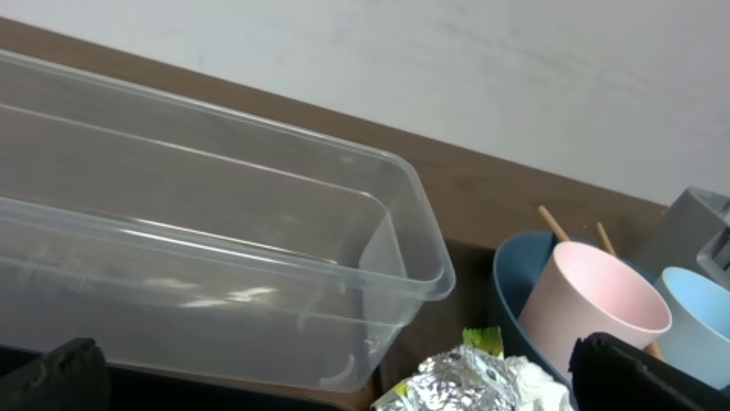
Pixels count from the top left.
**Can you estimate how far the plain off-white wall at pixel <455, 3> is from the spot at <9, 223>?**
50.4 cm

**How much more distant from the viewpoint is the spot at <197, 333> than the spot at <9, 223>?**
5.9 cm

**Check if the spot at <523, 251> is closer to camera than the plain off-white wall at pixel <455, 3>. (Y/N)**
Y

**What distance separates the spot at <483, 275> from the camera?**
44.0 cm

